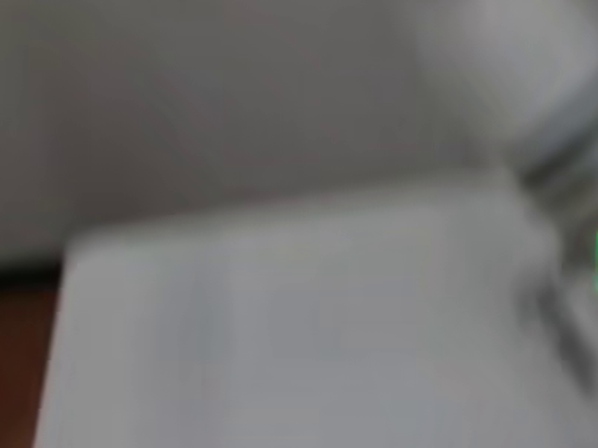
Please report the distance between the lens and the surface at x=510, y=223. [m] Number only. 0.815
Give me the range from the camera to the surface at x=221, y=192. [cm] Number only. 155.9
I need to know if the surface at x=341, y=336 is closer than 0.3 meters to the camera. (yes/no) no
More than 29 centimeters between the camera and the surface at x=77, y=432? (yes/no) yes
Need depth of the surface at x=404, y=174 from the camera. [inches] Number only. 60.9
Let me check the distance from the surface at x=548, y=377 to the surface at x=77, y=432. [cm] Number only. 33.2
